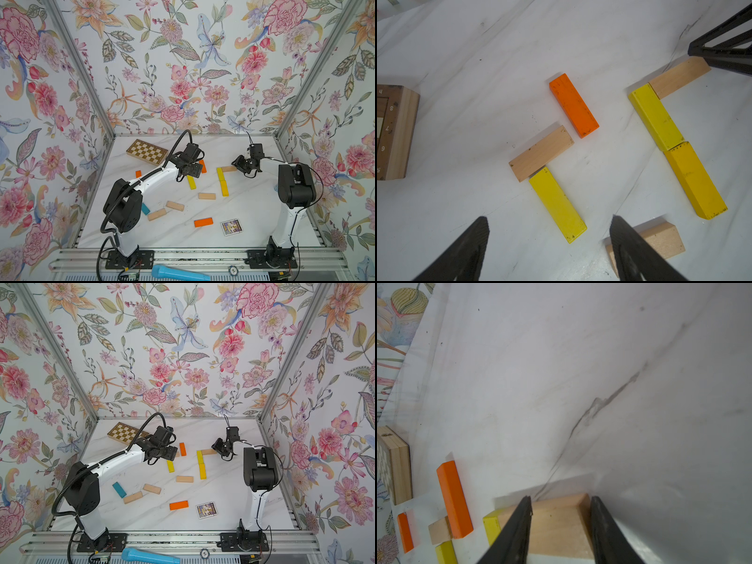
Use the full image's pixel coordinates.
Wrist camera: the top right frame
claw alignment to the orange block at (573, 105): Right: 32 millimetres / up: 25 millimetres
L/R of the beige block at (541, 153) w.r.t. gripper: Left
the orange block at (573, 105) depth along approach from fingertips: 154 millimetres
